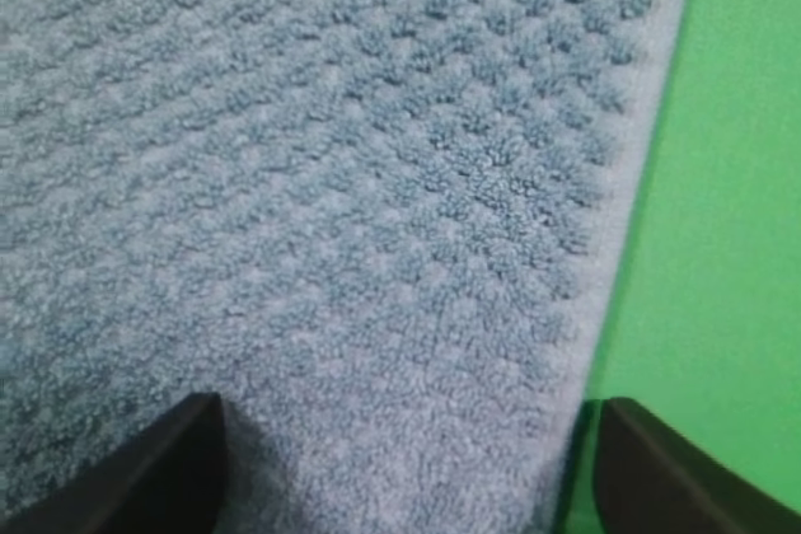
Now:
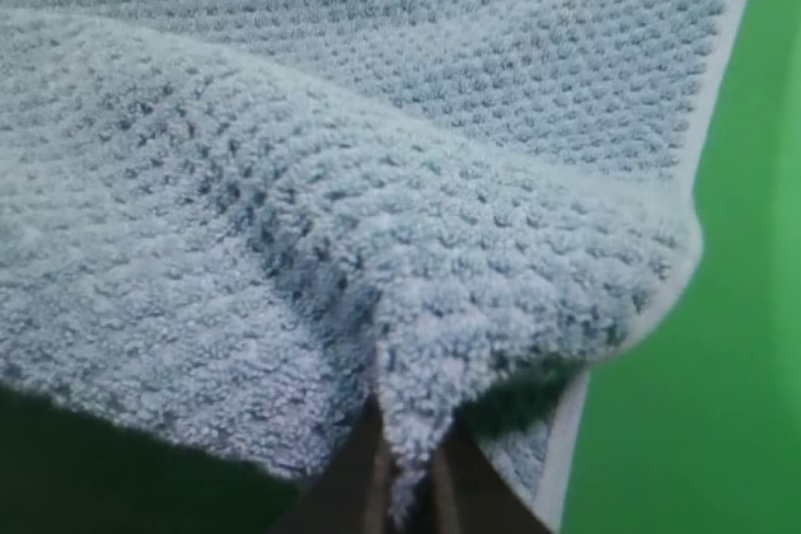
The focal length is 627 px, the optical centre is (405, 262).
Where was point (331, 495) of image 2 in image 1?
on the gripper
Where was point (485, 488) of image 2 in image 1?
on the gripper
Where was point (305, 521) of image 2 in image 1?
on the gripper
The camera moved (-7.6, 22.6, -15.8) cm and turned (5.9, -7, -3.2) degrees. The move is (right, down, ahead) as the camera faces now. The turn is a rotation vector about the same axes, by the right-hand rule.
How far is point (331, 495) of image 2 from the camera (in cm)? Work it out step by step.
In image 1: it moves with the camera, so can't triangulate
Depth ≈ 8.4 cm
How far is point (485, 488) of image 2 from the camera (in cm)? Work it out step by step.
In image 1: it moves with the camera, so can't triangulate
Depth ≈ 8.6 cm
